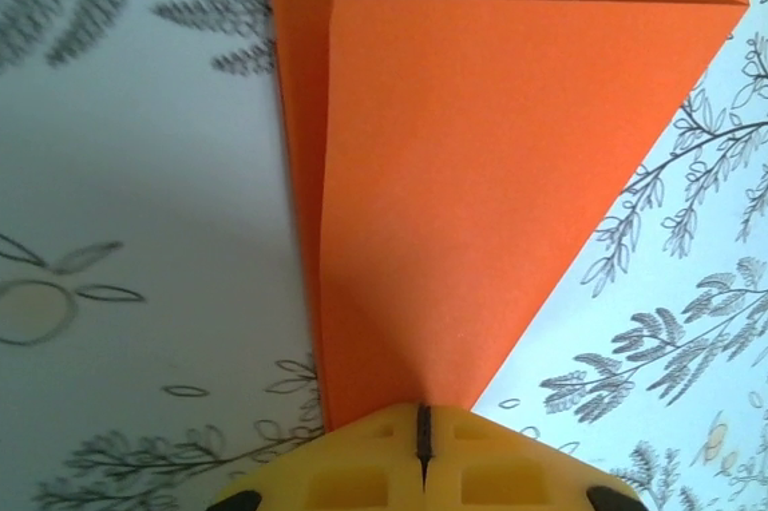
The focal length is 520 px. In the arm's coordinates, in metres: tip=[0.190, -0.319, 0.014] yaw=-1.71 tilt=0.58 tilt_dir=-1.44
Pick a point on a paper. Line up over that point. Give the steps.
Paper: pixel (502, 187)
Spot straight below the gripper: (417, 425)
Error right in the image ≈ 0.016 m
Error up in the image ≈ 0.043 m
Image right, in the arm's axes = (cos(yaw), sin(yaw)) = (cos(-1.71), sin(-1.71)) = (-0.139, -0.990)
Image up, in the arm's axes = (-sin(yaw), cos(yaw)) = (0.990, -0.139)
Move = error right · image right + error up · image up = 0.016 · (-0.139, -0.990) + 0.043 · (0.990, -0.139) = (0.040, -0.022) m
New position = tip + move = (0.190, -0.319) + (0.040, -0.022) = (0.230, -0.341) m
Distance to move = √(0.040² + (-0.022)²) = 0.046 m
Lined up before the move (within 0.02 m)? 0.046 ≥ 0.02, so no
